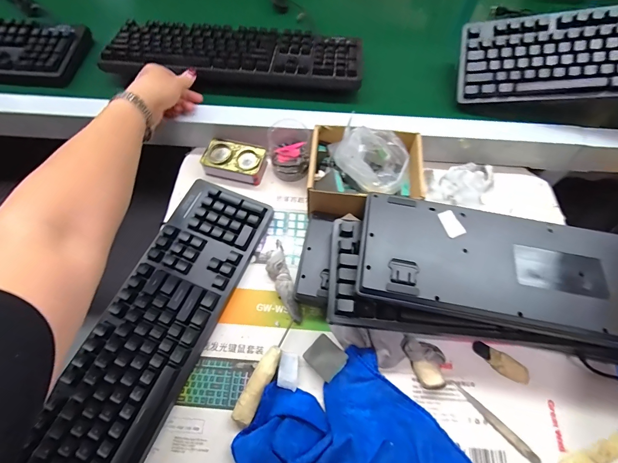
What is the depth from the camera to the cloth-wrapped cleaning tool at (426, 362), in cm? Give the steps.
Edge pixels: (409, 335), (436, 389)
Actual size parallel to the image plane ~ 7.5 cm
Size in the image = sqrt((436 - 409)**2 + (389 - 335)**2) = 60 px
Focal length ~ 320 px
Depth = focal length * actual size / size in the image = 320 * 7.5 / 60 = 40.0 cm
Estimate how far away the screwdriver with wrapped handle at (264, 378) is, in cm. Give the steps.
Edge pixels: (292, 320), (239, 425)
Actual size parallel to the image plane ~ 14.5 cm
Size in the image = sqrt((292 - 239)**2 + (425 - 320)**2) = 118 px
Depth = focal length * actual size / size in the image = 320 * 14.5 / 118 = 39.3 cm
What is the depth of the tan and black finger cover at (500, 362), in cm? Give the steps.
Edge pixels: (472, 342), (529, 380)
Actual size parallel to the image plane ~ 8.7 cm
Size in the image = sqrt((529 - 472)**2 + (380 - 342)**2) = 69 px
Depth = focal length * actual size / size in the image = 320 * 8.7 / 69 = 40.3 cm
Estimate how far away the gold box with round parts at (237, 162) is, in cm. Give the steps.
Edge pixels: (203, 153), (265, 168)
Actual size parallel to the image plane ~ 10.8 cm
Size in the image = sqrt((265 - 203)**2 + (168 - 153)**2) = 64 px
Depth = focal length * actual size / size in the image = 320 * 10.8 / 64 = 54.0 cm
